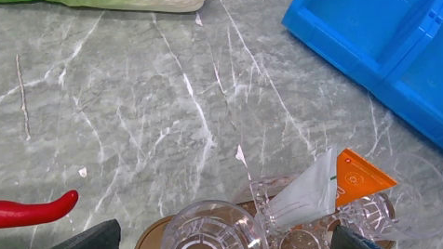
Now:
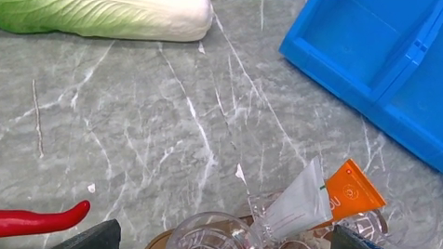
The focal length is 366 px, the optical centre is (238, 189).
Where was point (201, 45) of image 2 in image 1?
[198, 17]
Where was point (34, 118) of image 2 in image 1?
[19, 97]
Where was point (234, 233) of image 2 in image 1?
[235, 223]
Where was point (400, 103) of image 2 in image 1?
[409, 80]
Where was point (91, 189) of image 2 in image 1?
[83, 173]
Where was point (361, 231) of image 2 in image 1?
[368, 217]
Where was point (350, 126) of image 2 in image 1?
[356, 105]
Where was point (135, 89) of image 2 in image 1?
[127, 65]
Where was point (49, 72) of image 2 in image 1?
[34, 45]
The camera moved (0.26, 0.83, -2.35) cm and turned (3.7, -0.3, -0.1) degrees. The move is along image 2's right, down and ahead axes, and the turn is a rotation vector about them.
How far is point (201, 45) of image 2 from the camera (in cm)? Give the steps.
Same point in image 1: (198, 17)
Lens distortion: small
Corrected for the turn = (198, 17) rotated by (-3.7, 0.3, 0.1) degrees = (201, 45)
Shift in x = 201 - 201 = 0 px, too small to triangulate
Depth by eye: about 52.1 cm
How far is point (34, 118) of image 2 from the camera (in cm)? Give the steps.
Same point in image 1: (19, 97)
Lens distortion: small
Corrected for the turn = (19, 97) rotated by (-3.7, 0.3, 0.1) degrees = (25, 122)
Shift in x = 25 - 34 = -9 px, too small to triangulate
Depth by eye: about 42.5 cm
